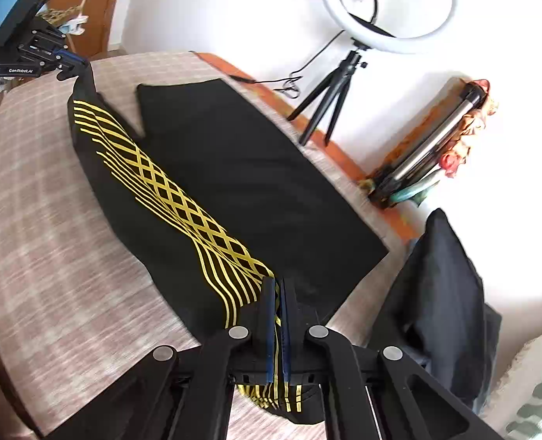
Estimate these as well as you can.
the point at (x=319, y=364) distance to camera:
0.066 m
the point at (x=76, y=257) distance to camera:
0.202 m
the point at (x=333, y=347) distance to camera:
0.067 m
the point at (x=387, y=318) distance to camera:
0.276 m
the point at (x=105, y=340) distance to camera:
0.171 m
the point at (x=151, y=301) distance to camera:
0.217 m
